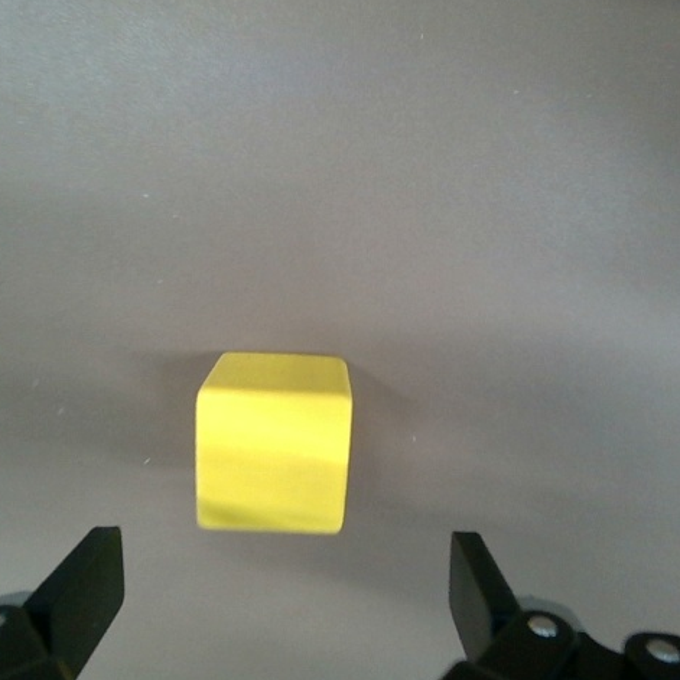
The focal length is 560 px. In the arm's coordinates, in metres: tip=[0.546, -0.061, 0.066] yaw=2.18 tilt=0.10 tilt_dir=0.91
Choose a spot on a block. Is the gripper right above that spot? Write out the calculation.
Block: pixel (275, 441)
Going straight down, the gripper lands at: (293, 512)
Offset right in the image ≈ -0.005 m
Offset up in the image ≈ 0.026 m
Image right, in the arm's axes = (cos(yaw), sin(yaw)) = (cos(2.18), sin(2.18)) = (-0.572, 0.820)
Image up, in the arm's axes = (-sin(yaw), cos(yaw)) = (-0.820, -0.572)
Move = offset right * image right + offset up * image up = -0.005 * (-0.572, 0.820) + 0.026 * (-0.820, -0.572) = (-0.018, -0.019) m
Target = tip + move = (0.546, -0.061) + (-0.018, -0.019) = (0.528, -0.080) m
Distance to move = sqrt((-0.018)^2 + (-0.019)^2) = 0.026 m
Lined up (within 0.02 m)? 0.026 >= 0.02, so no
